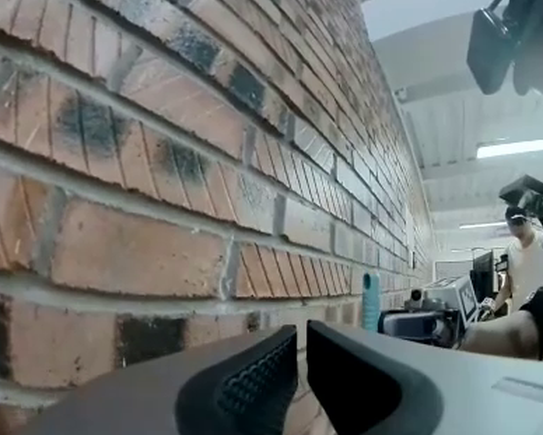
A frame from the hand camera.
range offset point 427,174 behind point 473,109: 109 cm
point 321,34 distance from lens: 37 cm
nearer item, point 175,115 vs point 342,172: Point 175,115
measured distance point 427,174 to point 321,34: 294 cm
